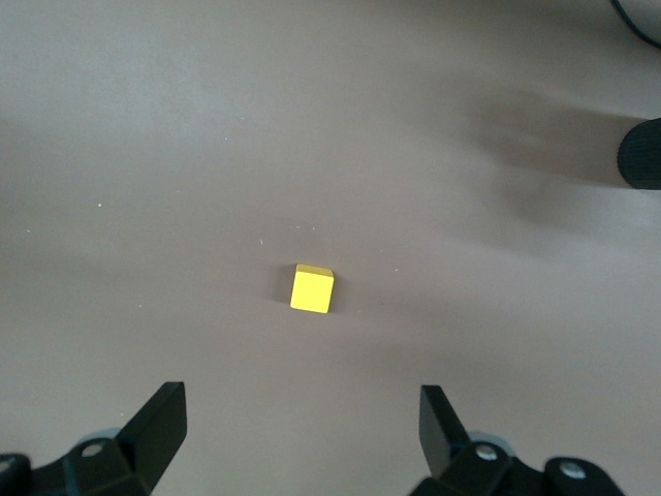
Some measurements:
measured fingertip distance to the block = 355 millimeters.
